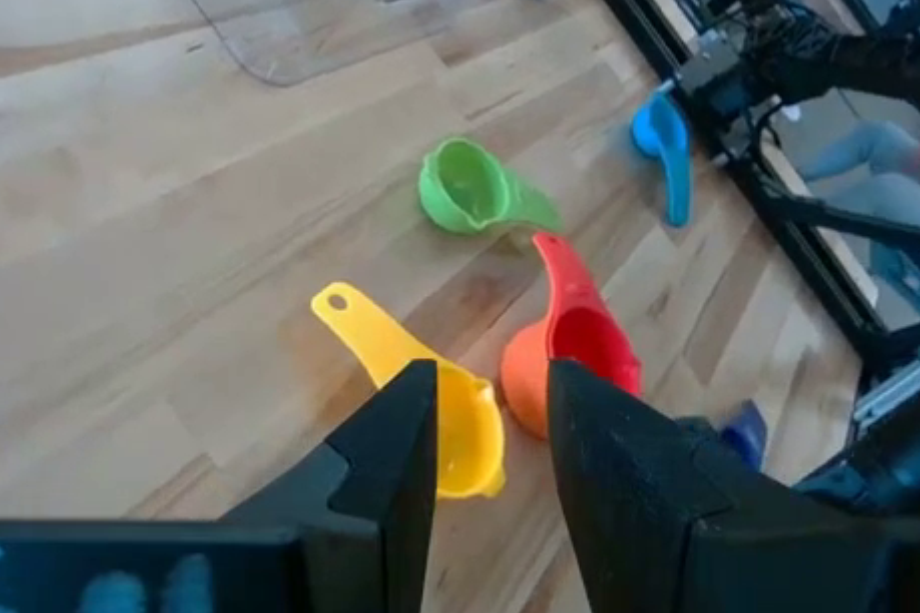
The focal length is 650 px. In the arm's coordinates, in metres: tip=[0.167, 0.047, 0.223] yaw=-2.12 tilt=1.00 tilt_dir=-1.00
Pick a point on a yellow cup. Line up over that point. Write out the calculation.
Yellow cup: at (371, 333)
Where the gripper would land: (157, 543)
Offset right in the picture ≈ 0.081 m
Offset up in the picture ≈ 0.108 m
Picture right, in the arm's axes = (cos(yaw), sin(yaw)) = (cos(-2.12), sin(-2.12)) = (-0.522, -0.853)
Picture up, in the arm's axes = (-sin(yaw), cos(yaw)) = (0.853, -0.522)
Move = offset right · picture right + offset up · picture up = 0.081 · (-0.522, -0.853) + 0.108 · (0.853, -0.522) = (0.050, -0.125) m
Target = tip + move = (0.167, 0.047) + (0.050, -0.125) = (0.217, -0.078) m
Distance to move = √(0.050² + (-0.125)²) = 0.135 m
Lined up before moving (within 0.02 m)? 0.135 ≥ 0.02, so no
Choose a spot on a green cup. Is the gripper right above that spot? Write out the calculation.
Green cup: at (474, 195)
Where the gripper would land: (157, 543)
Offset right in the picture ≈ 0.166 m
Offset up in the picture ≈ 0.247 m
Picture right, in the arm's axes = (cos(yaw), sin(yaw)) = (cos(-2.12), sin(-2.12)) = (-0.522, -0.853)
Picture up, in the arm's axes = (-sin(yaw), cos(yaw)) = (0.853, -0.522)
Move = offset right · picture right + offset up · picture up = 0.166 · (-0.522, -0.853) + 0.247 · (0.853, -0.522) = (0.124, -0.271) m
Target = tip + move = (0.167, 0.047) + (0.124, -0.271) = (0.291, -0.224) m
Distance to move = √(0.124² + (-0.271)²) = 0.298 m
Lined up (within 0.02 m)? 0.298 ≥ 0.02, so no
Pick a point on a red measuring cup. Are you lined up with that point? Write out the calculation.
Red measuring cup: at (578, 333)
Where the gripper would land: (157, 543)
Offset right in the picture ≈ 0.216 m
Offset up in the picture ≈ 0.134 m
Picture right, in the arm's axes = (cos(yaw), sin(yaw)) = (cos(-2.12), sin(-2.12)) = (-0.522, -0.853)
Picture up, in the arm's axes = (-sin(yaw), cos(yaw)) = (0.853, -0.522)
Move = offset right · picture right + offset up · picture up = 0.216 · (-0.522, -0.853) + 0.134 · (0.853, -0.522) = (0.002, -0.254) m
Target = tip + move = (0.167, 0.047) + (0.002, -0.254) = (0.169, -0.207) m
Distance to move = √(0.002² + (-0.254)²) = 0.254 m
Lined up (within 0.02 m)? 0.254 ≥ 0.02, so no
